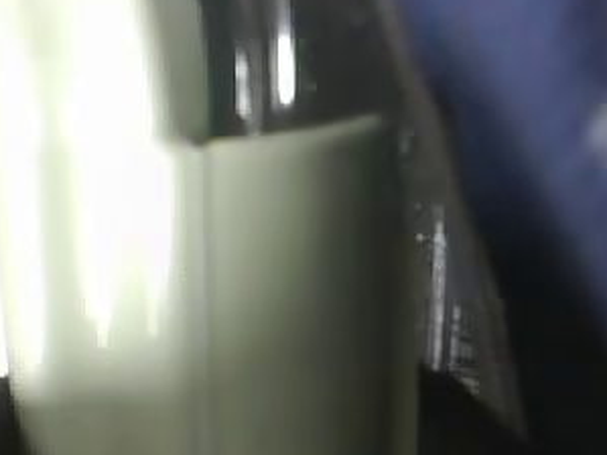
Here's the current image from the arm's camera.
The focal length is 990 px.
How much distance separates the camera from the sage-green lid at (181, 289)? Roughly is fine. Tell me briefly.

83 millimetres.

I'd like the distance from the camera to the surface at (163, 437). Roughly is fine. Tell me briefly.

The camera is 88 millimetres from the surface at (163, 437).

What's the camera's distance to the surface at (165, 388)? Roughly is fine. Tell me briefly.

The camera is 86 millimetres from the surface at (165, 388).

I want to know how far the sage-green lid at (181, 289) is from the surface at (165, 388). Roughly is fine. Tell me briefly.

Around 10 millimetres, point to point.

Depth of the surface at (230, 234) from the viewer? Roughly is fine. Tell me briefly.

Somewhere near 80 millimetres.

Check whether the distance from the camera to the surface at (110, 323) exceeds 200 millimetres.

nope

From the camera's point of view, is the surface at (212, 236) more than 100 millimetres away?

nope

